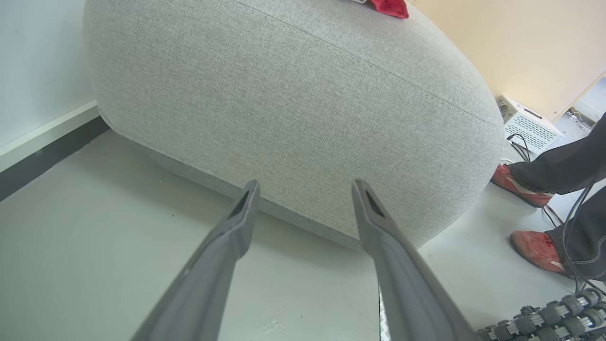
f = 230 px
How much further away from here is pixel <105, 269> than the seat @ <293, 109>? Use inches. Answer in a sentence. How much farther pixel <105, 269> is than the seat @ <293, 109> from the camera: 1.7 inches.
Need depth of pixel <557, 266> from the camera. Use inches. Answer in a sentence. In this image, the depth of pixel <557, 266> is roughly 22.3 inches.
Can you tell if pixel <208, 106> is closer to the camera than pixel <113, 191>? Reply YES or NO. YES
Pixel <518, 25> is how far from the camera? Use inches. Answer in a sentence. Pixel <518, 25> appears at a camera distance of 41.4 inches.
